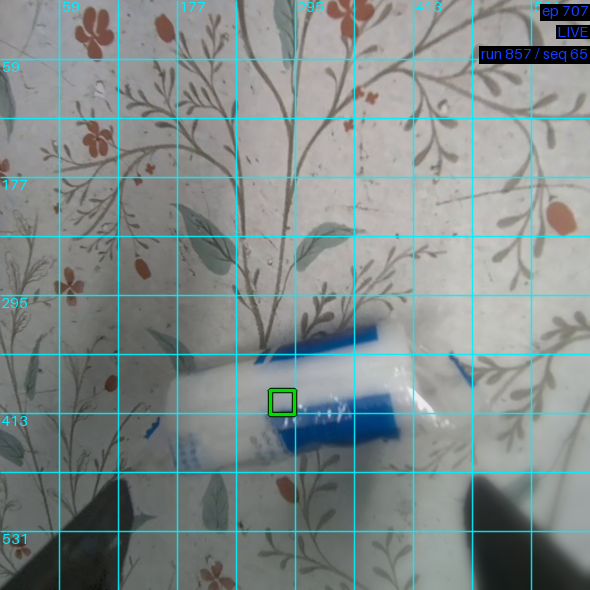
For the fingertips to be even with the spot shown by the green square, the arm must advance 3 cm.
